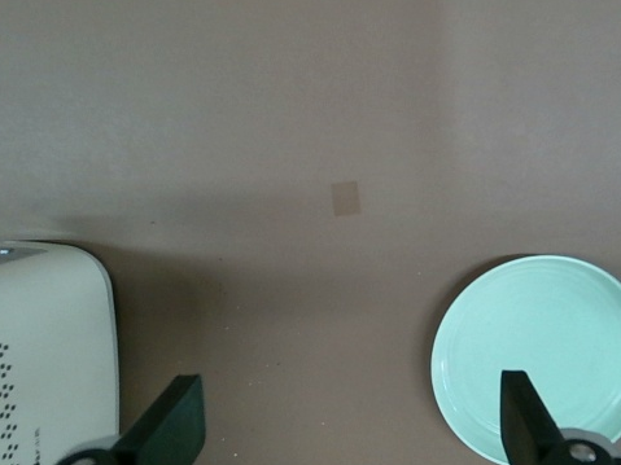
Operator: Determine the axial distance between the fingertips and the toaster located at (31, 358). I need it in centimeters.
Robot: 17 cm.
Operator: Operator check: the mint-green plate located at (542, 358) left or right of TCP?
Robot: Right.
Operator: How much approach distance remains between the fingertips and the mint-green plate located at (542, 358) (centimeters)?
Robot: 29 cm.
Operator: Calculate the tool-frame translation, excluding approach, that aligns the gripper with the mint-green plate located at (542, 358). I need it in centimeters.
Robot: 15 cm right / 11 cm down.
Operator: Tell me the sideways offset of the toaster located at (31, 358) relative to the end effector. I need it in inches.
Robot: 9 in left.
